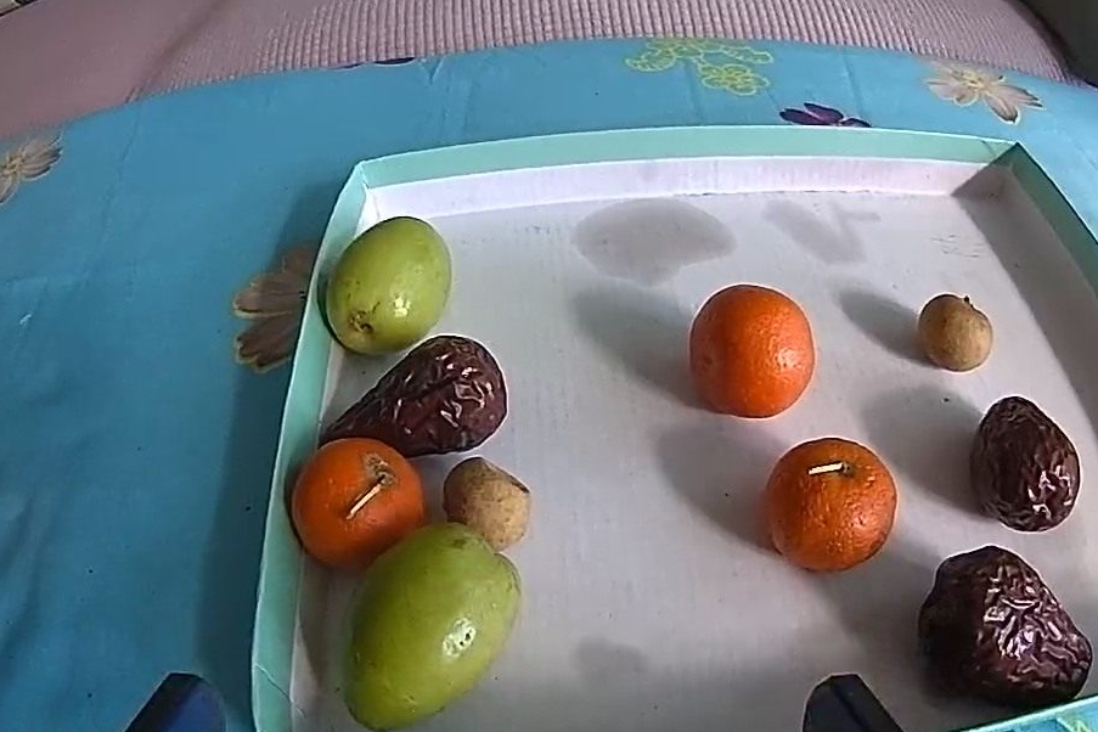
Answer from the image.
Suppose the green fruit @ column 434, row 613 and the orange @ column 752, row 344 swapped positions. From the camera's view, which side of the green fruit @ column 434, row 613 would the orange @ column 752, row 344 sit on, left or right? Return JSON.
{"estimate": "left"}

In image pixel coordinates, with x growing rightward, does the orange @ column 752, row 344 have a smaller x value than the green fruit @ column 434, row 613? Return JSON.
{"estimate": "no"}

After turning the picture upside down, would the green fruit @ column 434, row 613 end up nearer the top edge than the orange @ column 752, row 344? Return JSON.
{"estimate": "yes"}

